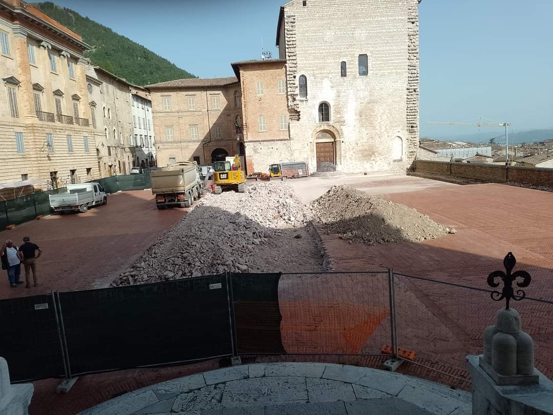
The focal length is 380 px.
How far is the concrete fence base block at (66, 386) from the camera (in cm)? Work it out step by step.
Edges: (57, 392), (78, 377)
True size ≈ 37.7 cm
Apparent size = √((78 - 57)² + (392 - 377)²) = 26 px
Distance = focal length · true size / apparent size = 380 · 37.7 / 26 = 551.0 cm
